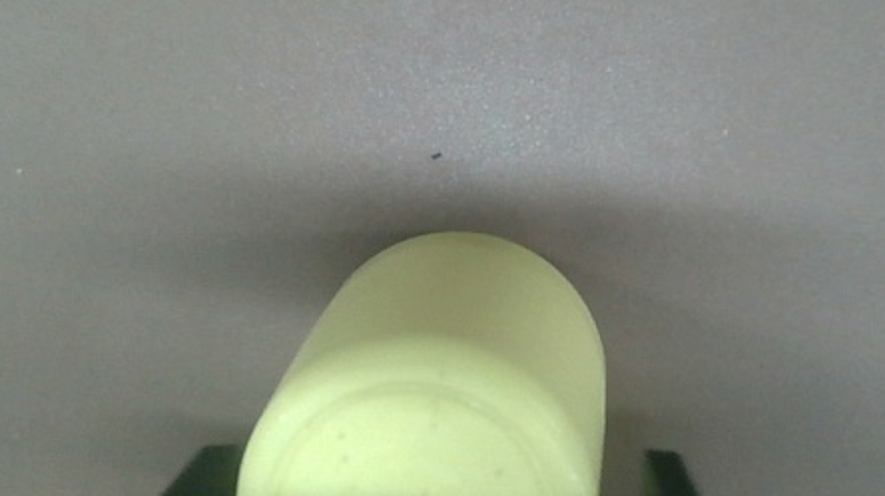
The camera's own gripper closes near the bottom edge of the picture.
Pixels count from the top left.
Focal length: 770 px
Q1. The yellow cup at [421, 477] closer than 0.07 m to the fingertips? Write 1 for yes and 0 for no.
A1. 1

